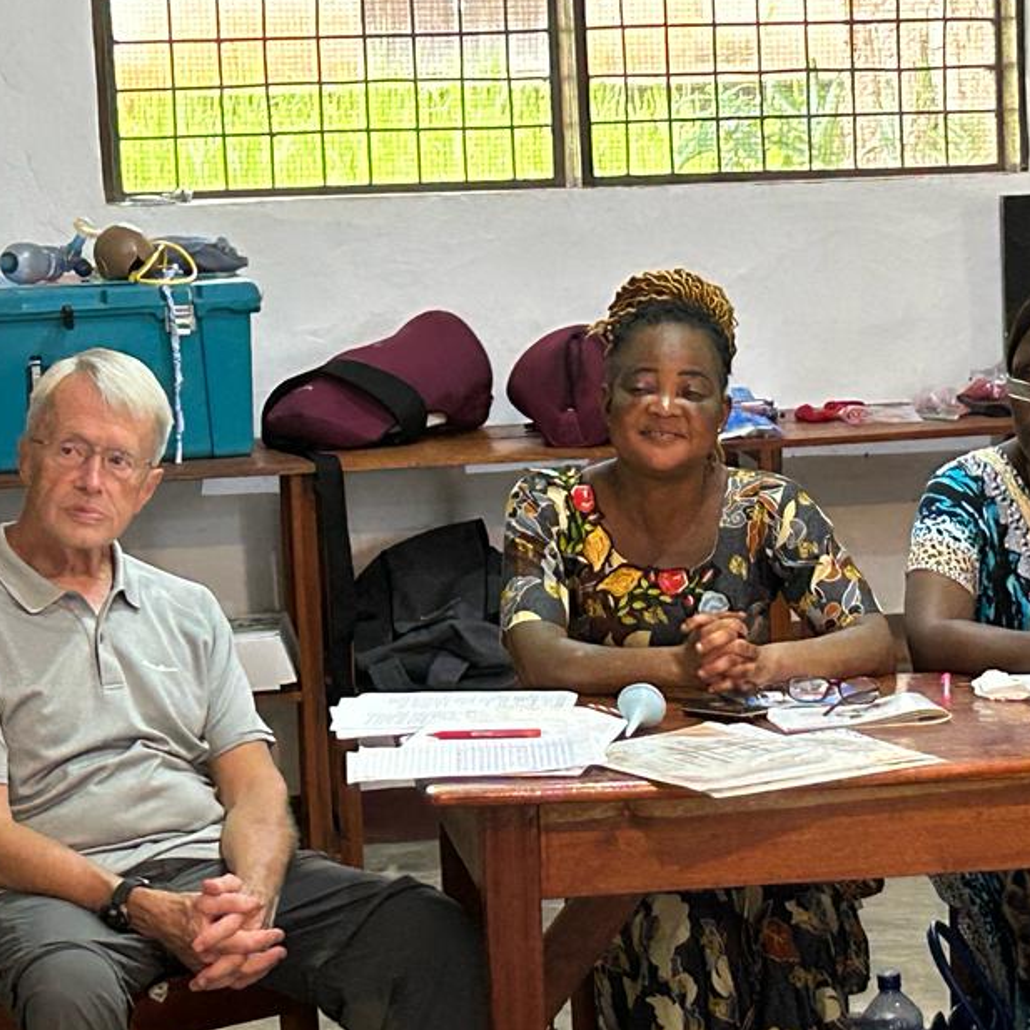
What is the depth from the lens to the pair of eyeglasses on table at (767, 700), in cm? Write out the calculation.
Edge pixels: (684, 714), (880, 686)
Real size parallel to the image plane ≈ 27.0 cm
Size in pixels = √((880 − 684)² + (714 − 686)²) = 198 px
Focal length ≈ 2430 px
Depth = focal length × real size ÷ size in pixels = 2430 × 27.0 ÷ 198 = 331.4 cm
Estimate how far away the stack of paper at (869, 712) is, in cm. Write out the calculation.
Edge pixels: (766, 720), (938, 704)
Real size parallel to the image plane ≈ 22.9 cm
Size in pixels = √((938 − 766)² + (720 − 704)²) = 173 px
Depth = focal length × real size ÷ size in pixels = 2430 × 22.9 ÷ 173 = 321.7 cm
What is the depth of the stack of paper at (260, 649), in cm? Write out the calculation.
Edge pixels: (257, 614), (275, 693)
Real size parallel to the image plane ≈ 18.6 cm
Size in pixels = √((275 − 257)² + (693 − 614)²) = 81 px
Depth = focal length × real size ÷ size in pixels = 2430 × 18.6 ÷ 81 = 558.0 cm
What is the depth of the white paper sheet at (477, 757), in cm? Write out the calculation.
Edge pixels: (346, 766), (605, 751)
Real size parallel to the image plane ≈ 31.4 cm
Size in pixels = √((605 − 346)² + (766 − 751)²) = 259 px
Depth = focal length × real size ÷ size in pixels = 2430 × 31.4 ÷ 259 = 294.6 cm
